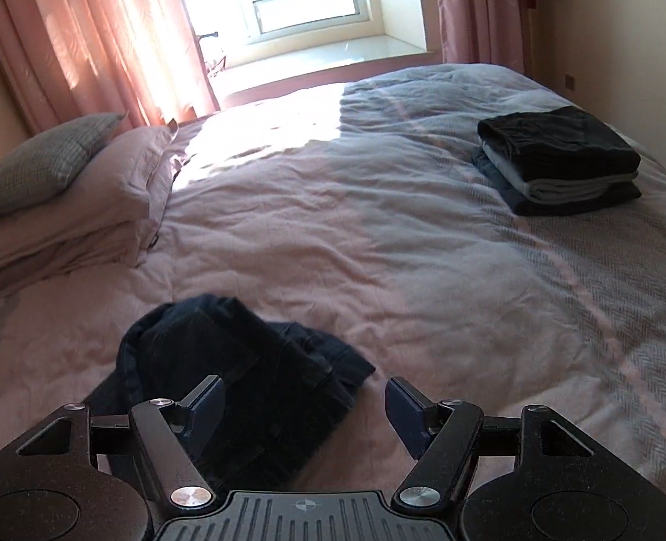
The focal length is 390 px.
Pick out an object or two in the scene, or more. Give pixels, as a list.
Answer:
- jeans (223, 348)

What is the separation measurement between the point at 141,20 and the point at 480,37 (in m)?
1.82

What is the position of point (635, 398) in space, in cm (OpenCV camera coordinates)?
(42.4, 16.8, 39.6)

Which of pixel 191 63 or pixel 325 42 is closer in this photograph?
pixel 191 63

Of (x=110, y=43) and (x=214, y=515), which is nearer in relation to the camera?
(x=214, y=515)

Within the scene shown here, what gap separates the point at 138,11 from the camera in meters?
1.48

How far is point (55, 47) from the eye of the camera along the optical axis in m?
1.46

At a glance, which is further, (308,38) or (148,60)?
(308,38)

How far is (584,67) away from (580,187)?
1.71 m

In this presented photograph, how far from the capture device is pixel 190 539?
4.4 cm

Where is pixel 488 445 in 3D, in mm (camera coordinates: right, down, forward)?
(39, 42, 83)

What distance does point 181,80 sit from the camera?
1776 millimetres

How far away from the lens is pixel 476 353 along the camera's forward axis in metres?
0.51

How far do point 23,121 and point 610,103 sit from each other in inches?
135.83

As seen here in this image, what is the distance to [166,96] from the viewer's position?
181.0 centimetres

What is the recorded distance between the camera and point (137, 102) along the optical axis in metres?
1.80

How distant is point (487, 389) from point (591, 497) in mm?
466

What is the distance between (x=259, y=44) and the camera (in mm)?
2384
